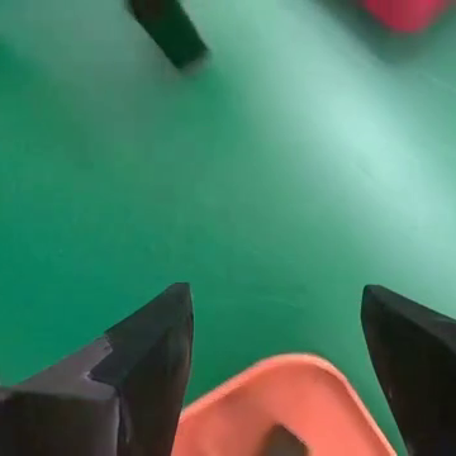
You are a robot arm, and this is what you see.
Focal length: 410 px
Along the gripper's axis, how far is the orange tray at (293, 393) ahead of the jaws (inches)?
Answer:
5.5
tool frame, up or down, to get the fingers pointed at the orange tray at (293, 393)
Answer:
down
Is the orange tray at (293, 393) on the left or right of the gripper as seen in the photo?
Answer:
right
